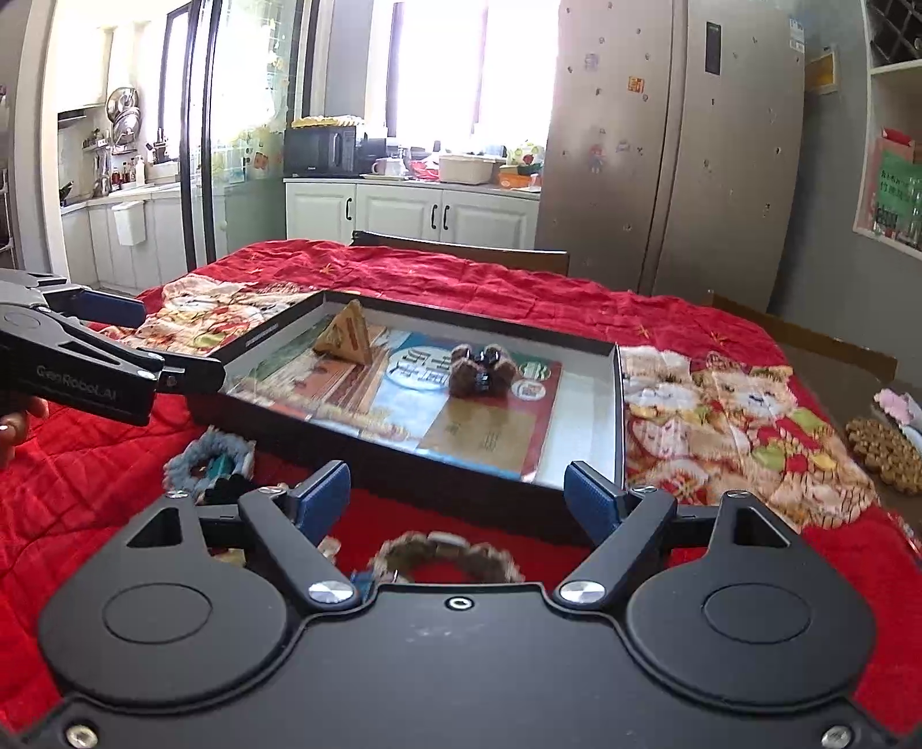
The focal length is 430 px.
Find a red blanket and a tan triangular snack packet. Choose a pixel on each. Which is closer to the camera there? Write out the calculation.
Red blanket: pixel (116, 458), depth ≈ 24.2 cm
Tan triangular snack packet: pixel (344, 339), depth ≈ 38.0 cm
Comparison: 24.2 < 38.0
Answer: red blanket
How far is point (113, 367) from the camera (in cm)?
11.3
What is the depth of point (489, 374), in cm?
35.0
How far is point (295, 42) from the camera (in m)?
1.836
